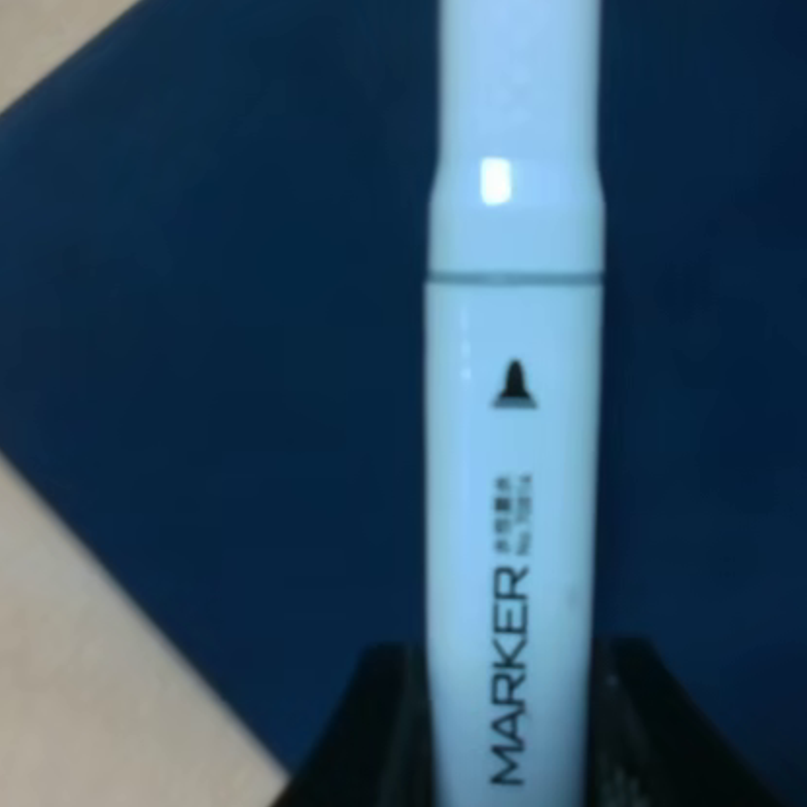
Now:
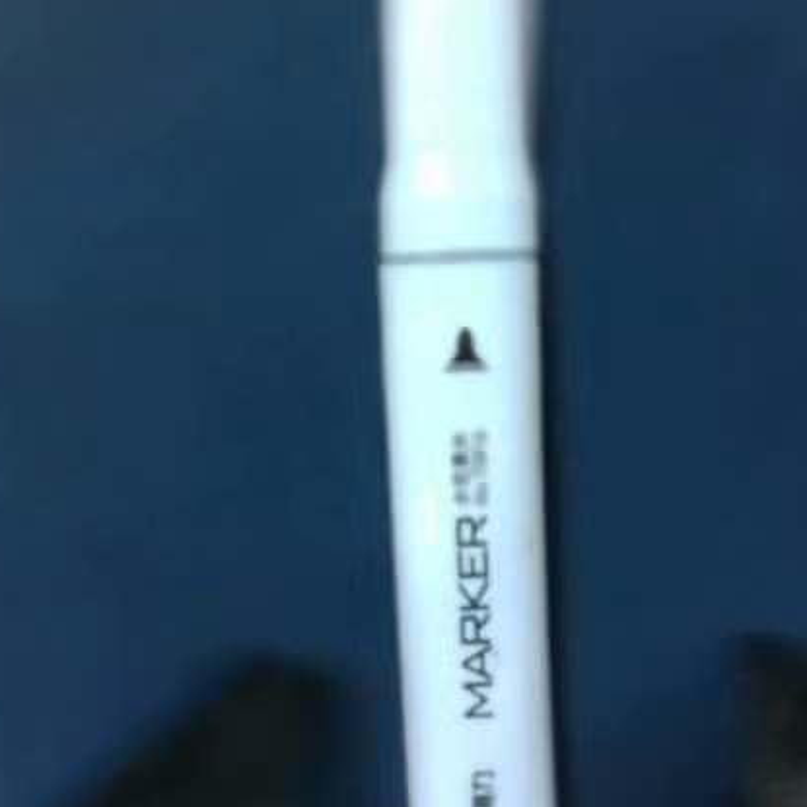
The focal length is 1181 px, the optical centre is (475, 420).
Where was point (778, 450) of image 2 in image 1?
out of view
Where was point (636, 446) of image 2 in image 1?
out of view
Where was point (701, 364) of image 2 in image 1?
out of view
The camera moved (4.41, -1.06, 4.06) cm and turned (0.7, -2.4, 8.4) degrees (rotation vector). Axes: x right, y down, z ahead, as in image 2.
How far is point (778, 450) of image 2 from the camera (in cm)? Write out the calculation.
In image 1: out of view, so can't triangulate
Depth ~ 14.0 cm
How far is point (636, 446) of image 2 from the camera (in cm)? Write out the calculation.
In image 1: out of view, so can't triangulate
Depth ~ 13.8 cm
